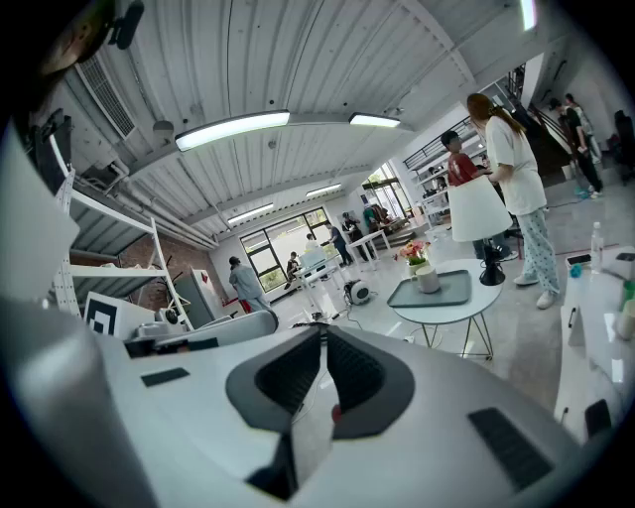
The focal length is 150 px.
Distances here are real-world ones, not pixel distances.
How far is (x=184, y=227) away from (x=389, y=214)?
6379mm

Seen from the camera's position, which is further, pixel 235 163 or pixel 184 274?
pixel 235 163

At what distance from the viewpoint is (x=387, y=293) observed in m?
2.072

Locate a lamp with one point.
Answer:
(476, 210)

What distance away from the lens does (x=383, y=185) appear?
216.10 inches

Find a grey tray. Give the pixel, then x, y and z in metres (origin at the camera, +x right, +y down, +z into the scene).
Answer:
(454, 291), at (0.499, 0.140, 0.442)

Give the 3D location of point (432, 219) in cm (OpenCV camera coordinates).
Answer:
(285.9, -87.2, 330.9)

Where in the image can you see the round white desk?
(480, 302)

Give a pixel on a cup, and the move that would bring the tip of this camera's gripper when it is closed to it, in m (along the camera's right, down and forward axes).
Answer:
(428, 281), offset (0.432, 0.057, 0.412)

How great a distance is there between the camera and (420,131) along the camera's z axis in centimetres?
272.7

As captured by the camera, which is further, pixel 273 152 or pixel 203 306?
pixel 273 152

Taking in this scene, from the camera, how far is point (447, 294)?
0.453 m

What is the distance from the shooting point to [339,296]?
9.393ft

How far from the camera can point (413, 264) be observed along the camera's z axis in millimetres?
721

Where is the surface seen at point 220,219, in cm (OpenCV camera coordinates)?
(-270.9, -92.0, 359.5)

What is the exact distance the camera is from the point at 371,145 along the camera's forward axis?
3.258 m

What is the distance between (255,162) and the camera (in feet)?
7.508

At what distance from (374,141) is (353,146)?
0.601 metres

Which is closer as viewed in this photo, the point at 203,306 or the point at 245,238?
the point at 203,306

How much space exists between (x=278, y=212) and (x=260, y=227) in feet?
2.577

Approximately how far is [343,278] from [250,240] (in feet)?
11.516
